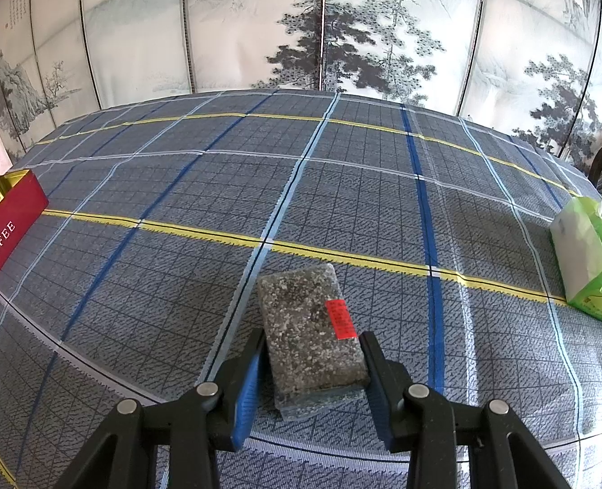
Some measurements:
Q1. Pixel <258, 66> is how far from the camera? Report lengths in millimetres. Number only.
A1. 783

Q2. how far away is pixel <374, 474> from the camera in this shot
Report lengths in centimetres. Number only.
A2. 8.0

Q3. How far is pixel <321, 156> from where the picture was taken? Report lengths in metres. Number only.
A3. 0.247

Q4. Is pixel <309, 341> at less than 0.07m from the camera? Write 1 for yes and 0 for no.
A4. 0

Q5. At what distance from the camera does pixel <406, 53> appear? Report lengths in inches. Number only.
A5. 26.3

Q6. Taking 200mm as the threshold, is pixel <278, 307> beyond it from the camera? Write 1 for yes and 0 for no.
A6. 0

